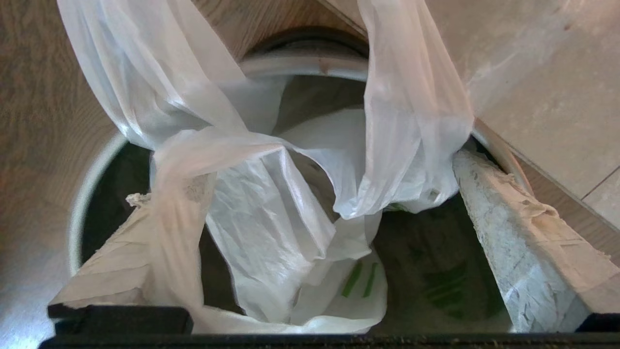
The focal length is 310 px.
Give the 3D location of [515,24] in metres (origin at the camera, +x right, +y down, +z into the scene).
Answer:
(0.246, -0.184, 0.377)

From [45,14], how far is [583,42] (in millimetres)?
644

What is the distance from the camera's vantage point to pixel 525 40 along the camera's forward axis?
1.265 ft

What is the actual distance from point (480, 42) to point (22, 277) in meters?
0.77

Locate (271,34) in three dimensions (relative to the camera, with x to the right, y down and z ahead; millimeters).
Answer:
(-48, -170, 373)

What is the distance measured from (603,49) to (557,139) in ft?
0.40

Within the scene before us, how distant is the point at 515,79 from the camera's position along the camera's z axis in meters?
0.40

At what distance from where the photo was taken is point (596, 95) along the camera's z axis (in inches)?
16.60

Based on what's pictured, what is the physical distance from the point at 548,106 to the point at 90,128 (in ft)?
2.01

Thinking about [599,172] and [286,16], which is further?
[599,172]

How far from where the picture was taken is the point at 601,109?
0.43 meters

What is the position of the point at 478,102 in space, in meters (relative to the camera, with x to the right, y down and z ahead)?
(0.220, -0.098, 0.413)

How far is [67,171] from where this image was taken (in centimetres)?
43.2

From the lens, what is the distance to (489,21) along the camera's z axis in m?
0.37

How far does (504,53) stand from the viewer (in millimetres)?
390

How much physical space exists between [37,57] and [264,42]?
0.27 m

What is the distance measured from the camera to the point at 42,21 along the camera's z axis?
0.35 metres

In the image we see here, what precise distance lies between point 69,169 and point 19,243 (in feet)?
0.56

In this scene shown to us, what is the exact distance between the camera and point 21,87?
1.260ft
